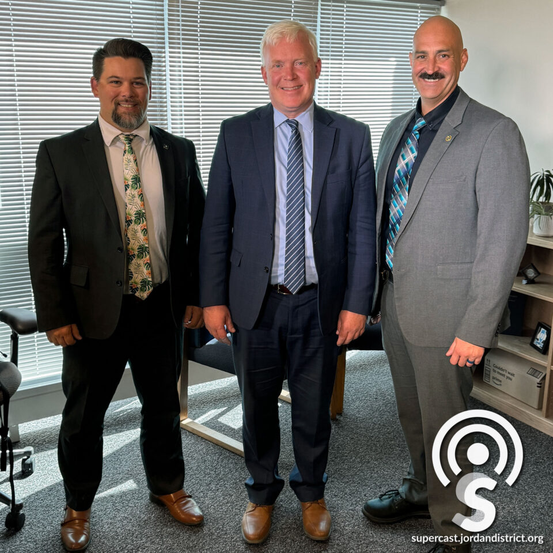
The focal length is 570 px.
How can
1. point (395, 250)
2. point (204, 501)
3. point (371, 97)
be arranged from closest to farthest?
1. point (395, 250)
2. point (204, 501)
3. point (371, 97)

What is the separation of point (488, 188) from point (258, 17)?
2139mm

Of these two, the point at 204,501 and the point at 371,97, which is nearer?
the point at 204,501

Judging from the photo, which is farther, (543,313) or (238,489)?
(543,313)

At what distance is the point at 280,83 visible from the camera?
1942 millimetres

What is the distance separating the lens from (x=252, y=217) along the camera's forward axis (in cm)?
201

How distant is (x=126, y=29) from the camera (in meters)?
2.99

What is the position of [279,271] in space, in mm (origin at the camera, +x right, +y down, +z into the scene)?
(9, -19, 2027)

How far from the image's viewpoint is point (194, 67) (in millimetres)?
3254

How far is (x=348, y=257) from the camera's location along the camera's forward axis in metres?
2.08

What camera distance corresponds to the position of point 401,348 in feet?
6.95

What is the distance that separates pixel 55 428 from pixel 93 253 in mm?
1467

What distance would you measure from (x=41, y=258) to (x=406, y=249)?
125cm

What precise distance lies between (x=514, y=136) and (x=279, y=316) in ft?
3.19

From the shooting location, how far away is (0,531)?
7.41ft

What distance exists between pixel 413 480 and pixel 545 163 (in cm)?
205

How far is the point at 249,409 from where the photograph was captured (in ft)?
7.14

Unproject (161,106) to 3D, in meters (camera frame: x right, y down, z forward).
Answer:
(-0.65, -0.95, 3.22)

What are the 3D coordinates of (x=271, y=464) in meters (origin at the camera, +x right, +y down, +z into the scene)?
(-0.02, 0.73, 2.24)

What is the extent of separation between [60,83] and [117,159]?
1.13 metres

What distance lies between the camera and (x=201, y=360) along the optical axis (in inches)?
117

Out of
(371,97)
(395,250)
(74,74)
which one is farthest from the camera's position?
(371,97)

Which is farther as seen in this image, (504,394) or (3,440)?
(504,394)
